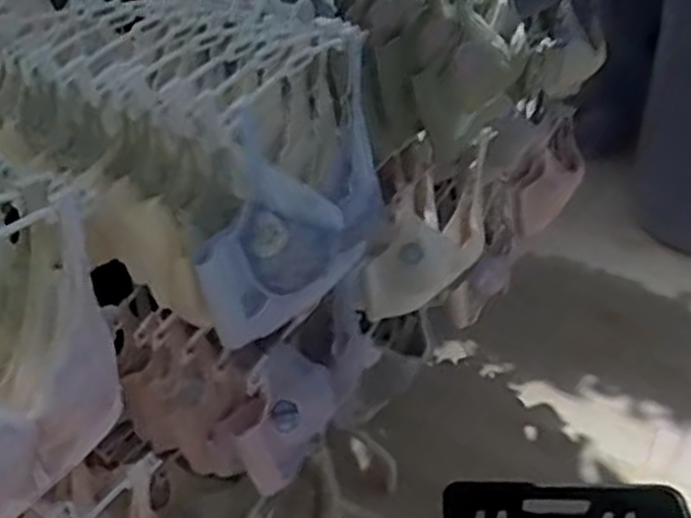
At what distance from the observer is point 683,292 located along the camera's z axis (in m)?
2.283

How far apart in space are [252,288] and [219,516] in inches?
22.23

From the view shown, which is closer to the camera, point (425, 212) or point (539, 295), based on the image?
point (425, 212)

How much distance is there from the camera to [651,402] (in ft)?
6.495

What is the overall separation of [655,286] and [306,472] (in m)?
1.381

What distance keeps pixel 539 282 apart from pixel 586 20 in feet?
2.595

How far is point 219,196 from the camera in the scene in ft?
2.596

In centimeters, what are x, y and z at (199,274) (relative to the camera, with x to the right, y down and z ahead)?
(-14.5, 1.5, 77.7)

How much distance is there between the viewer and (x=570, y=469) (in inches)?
71.94

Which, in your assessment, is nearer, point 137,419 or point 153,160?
point 153,160

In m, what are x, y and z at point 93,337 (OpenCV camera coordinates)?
(-0.206, 0.064, 0.631)

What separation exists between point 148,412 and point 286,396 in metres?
0.234

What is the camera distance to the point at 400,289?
1.282m

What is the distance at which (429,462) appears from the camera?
181.1 centimetres

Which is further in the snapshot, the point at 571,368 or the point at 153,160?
the point at 571,368

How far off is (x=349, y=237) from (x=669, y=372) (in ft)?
4.992

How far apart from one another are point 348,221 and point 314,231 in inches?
2.26

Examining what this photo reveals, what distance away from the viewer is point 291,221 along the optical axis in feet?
2.574

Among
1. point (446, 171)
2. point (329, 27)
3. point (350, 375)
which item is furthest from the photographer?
point (446, 171)

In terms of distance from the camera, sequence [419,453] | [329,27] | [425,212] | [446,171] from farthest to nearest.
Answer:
[419,453] > [446,171] > [425,212] > [329,27]

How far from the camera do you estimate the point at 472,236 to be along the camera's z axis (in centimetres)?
129.5

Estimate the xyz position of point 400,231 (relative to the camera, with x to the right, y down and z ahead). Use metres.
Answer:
(0.082, -0.041, 1.210)

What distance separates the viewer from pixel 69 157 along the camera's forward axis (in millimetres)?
859
